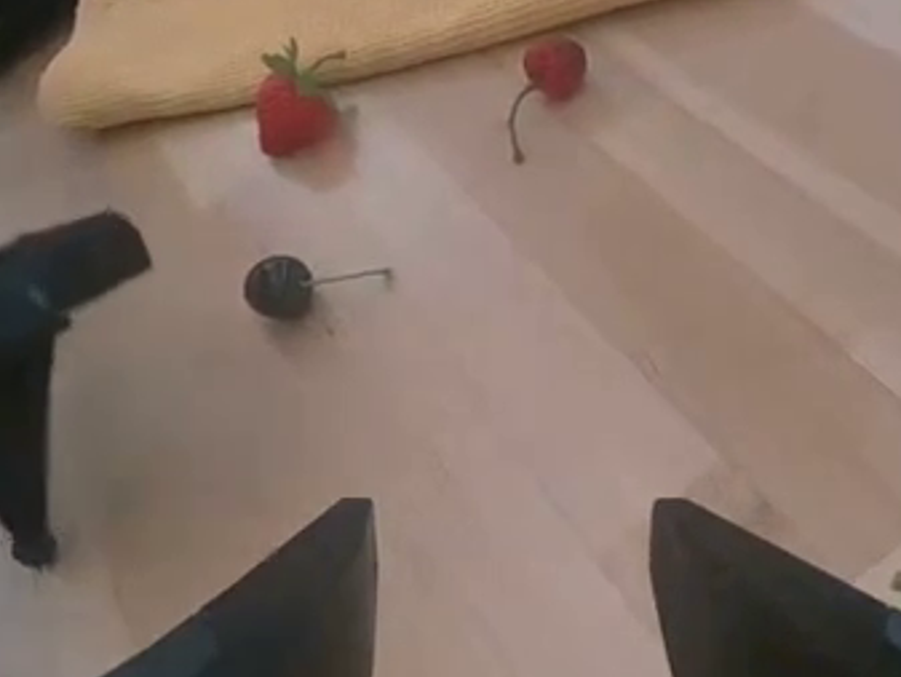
Would a person carrying the stem @ (530, 89) over to the red strawberry @ (292, 103) have to move it toward the right or the left side of the photo?
left
Up or down: which image direction moves the gripper away from the red strawberry @ (292, 103)?
down
Would the fingertips move past the stem @ (530, 89) with the gripper advancing 53 cm? (Y/N)
Y
